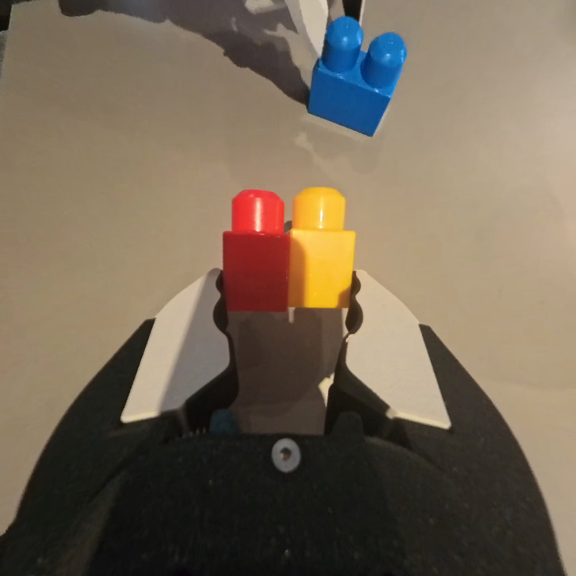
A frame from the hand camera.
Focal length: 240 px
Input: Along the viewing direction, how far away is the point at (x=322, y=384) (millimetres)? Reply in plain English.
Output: In this image, the depth of the point at (x=322, y=384) is roughly 181 millimetres.
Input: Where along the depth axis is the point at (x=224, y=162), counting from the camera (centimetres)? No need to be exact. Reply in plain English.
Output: The z-distance from the camera to the point at (x=224, y=162) is 21 centimetres.
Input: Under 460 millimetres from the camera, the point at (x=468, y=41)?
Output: yes
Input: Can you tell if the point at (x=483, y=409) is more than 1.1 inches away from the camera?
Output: yes
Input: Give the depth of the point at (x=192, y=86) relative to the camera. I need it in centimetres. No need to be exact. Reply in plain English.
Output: The point at (x=192, y=86) sits 22 centimetres from the camera.
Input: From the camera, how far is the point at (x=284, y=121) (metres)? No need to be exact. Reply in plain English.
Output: Measured from the camera, the point at (x=284, y=121) is 0.22 metres away.
